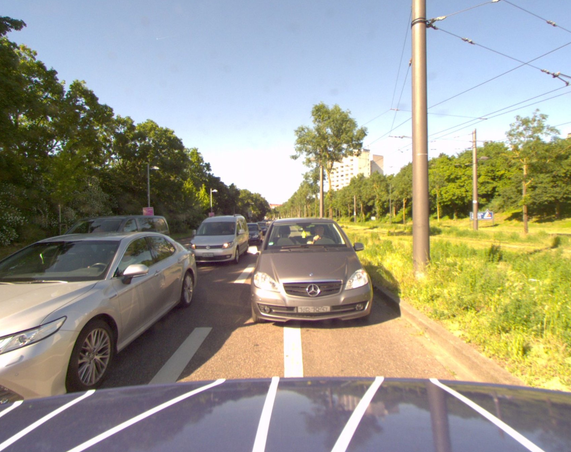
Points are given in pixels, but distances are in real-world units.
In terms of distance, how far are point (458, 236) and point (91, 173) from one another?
27.3m

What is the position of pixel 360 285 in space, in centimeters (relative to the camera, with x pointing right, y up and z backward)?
(106, -85, -447)

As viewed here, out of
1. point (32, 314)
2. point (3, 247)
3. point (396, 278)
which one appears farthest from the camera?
point (3, 247)

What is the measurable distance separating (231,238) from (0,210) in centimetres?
1377

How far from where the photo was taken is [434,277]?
5866 mm

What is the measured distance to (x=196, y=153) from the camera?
5560cm

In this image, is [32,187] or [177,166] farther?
[177,166]

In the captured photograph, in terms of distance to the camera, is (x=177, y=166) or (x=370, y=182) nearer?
(x=177, y=166)

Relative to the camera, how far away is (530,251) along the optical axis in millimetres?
13803

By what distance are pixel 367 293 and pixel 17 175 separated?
2187cm

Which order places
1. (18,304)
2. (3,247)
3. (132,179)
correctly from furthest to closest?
(132,179), (3,247), (18,304)

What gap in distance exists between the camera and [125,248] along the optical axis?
4109 millimetres

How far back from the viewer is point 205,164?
57280 millimetres

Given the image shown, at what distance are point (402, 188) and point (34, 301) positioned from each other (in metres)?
39.1

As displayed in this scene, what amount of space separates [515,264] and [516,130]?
14640mm

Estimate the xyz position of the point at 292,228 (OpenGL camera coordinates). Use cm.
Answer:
(13, -5, -570)

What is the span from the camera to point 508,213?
1723 inches

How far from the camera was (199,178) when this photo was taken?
54.2 m

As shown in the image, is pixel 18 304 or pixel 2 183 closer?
pixel 18 304

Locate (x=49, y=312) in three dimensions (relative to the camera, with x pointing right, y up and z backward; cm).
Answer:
(-215, -79, -274)

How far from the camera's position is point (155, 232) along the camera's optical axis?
1094cm

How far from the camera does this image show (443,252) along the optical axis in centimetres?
1048

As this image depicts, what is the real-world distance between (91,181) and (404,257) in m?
26.5
